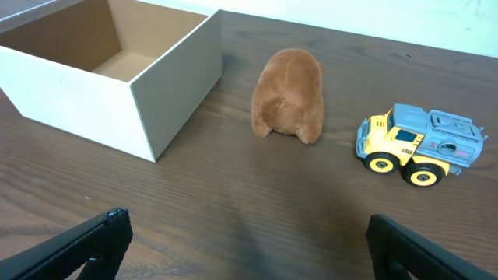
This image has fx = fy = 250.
Wrist camera view: which way, up or down, to aim the gripper at the box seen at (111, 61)?
Camera frame says up.
Give the straight-line distance between the truck and the tool tip. Roughly is fine.
The gap is 23cm.
Is the box right of the gripper or left of it?
I'd say left.
